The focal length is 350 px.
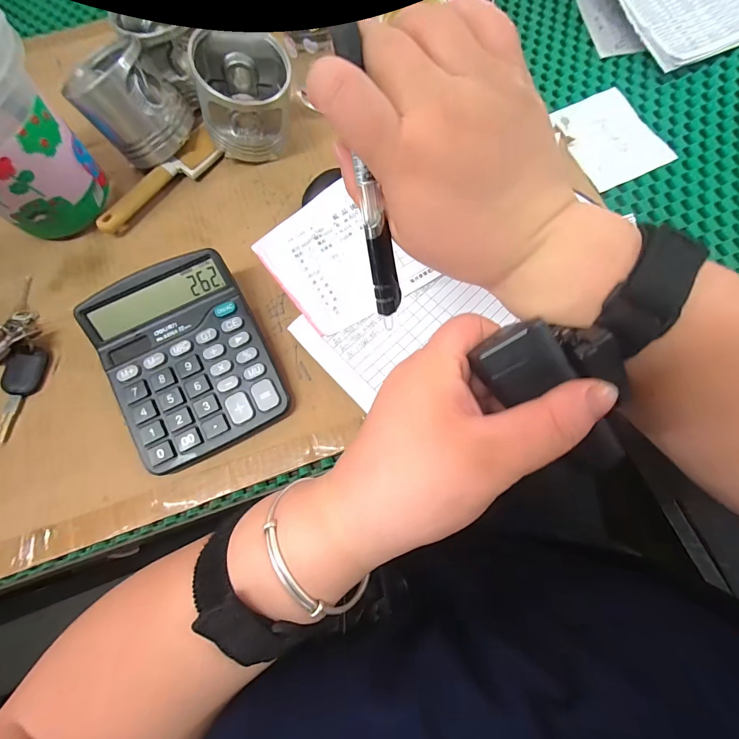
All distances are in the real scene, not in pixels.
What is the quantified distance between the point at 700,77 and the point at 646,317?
17.21 inches

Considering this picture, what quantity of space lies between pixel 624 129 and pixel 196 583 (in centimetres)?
51.6

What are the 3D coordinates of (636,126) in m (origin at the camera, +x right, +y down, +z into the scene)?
(0.269, -0.245, 0.351)

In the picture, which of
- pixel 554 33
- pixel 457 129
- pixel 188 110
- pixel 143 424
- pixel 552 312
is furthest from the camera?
pixel 554 33

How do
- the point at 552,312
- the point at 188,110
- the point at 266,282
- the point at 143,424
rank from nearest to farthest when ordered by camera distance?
1. the point at 552,312
2. the point at 143,424
3. the point at 266,282
4. the point at 188,110

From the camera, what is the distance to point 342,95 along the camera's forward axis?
0.446 feet

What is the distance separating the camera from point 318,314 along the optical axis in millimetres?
284

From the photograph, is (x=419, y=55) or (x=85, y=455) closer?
(x=419, y=55)

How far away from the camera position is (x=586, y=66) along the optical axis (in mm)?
386

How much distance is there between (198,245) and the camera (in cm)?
32.4

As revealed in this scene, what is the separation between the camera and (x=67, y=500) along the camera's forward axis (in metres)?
0.265

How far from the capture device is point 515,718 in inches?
5.15

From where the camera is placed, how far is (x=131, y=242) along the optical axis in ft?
1.079

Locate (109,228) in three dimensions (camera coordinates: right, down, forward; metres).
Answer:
(-0.241, -0.130, 0.323)

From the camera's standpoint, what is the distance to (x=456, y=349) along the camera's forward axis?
15.6cm

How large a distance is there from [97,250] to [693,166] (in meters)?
0.581

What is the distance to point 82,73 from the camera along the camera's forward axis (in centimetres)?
30.6

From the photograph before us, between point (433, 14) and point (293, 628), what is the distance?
267mm

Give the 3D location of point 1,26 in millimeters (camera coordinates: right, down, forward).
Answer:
(-247, -231, 234)

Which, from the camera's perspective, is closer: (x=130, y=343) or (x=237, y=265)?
(x=130, y=343)

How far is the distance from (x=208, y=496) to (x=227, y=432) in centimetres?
5.1

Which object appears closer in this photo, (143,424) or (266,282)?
(143,424)

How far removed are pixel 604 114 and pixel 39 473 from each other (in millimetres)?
612
